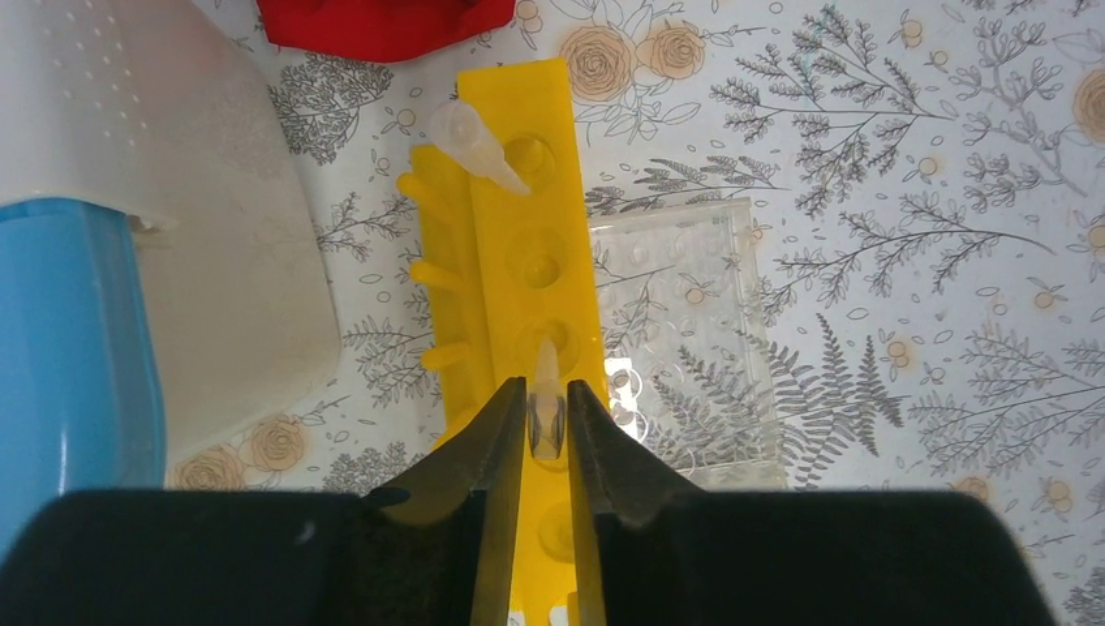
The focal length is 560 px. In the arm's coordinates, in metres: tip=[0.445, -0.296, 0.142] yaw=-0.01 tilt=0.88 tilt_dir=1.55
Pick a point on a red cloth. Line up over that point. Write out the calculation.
Red cloth: pixel (381, 31)
Going straight down, the gripper lands at: (546, 357)
Error right in the image ≈ -0.078 m
Error up in the image ≈ 0.151 m
Image right, in the arm's axes = (cos(yaw), sin(yaw)) = (cos(-0.01), sin(-0.01)) = (1.000, -0.010)
Image up, in the arm's axes = (-sin(yaw), cos(yaw)) = (0.010, 1.000)
Move = error right × image right + error up × image up = -0.078 × (1.000, -0.010) + 0.151 × (0.010, 1.000) = (-0.076, 0.152) m
Target = tip + move = (0.445, -0.296) + (-0.076, 0.152) = (0.369, -0.144) m
Distance to move = √((-0.076)² + 0.152²) = 0.170 m
Already lined up (within 0.02 m)? 0.170 ≥ 0.02, so no
